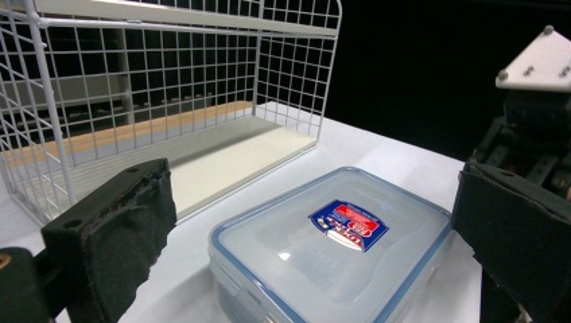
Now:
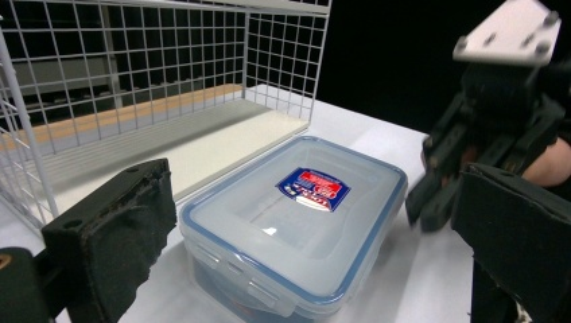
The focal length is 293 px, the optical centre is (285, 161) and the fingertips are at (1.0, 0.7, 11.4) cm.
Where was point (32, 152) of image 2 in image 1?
[61, 163]
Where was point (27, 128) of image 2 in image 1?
[59, 140]
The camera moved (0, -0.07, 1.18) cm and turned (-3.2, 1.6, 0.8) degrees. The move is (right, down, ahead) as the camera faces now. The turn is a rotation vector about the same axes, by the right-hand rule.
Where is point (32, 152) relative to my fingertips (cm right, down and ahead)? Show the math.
Match in image 1: (61, 163)
Lens distortion: small
Without the rotation = (61, 163) rotated by (3.2, -1.6, -0.8) degrees = (47, 150)
Parallax in x = 47 - 32 = 15 px
Pixels from centre = 47 - 285 = -238 px
Depth = (focal length * move right - pixels from centre * move ahead) / parallax = (293 * 0 - (-238) * 1.18) / 15 = (0 - (-280.84)) / 15 = 280.84 / 15 = 18.7 cm
Right of the camera ≈ -16.3 cm
Down from the camera ≈ -0.6 cm
Offset = (right, down, depth) - fingertips = (-16.3, -0.6, 18.7) - (1.0, 0.7, 11.4) = (-17.3, -1.3, 7.3) cm
If I closed now, would that point be between the fingertips? no
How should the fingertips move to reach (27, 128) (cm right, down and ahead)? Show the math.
Match in image 1: (59, 140)
Lens distortion: small
Without the rotation = (59, 140) rotated by (3.2, -1.6, -0.8) degrees = (44, 126)
Parallax in x = 44 - 27 = 17 px
Pixels from centre = 44 - 285 = -241 px
Depth = (focal length * move right - pixels from centre * move ahead) / parallax = (293 * 0 - (-241) * 1.18) / 17 = (0 - (-284.38)) / 17 = 284.38 / 17 = 16.7 cm
Right of the camera ≈ -14.9 cm
Down from the camera ≈ -1.9 cm
Offset = (right, down, depth) - fingertips = (-14.9, -1.9, 16.7) - (1.0, 0.7, 11.4) = (-15.9, -2.6, 5.3) cm
If I closed now, would that point be between the fingertips? no
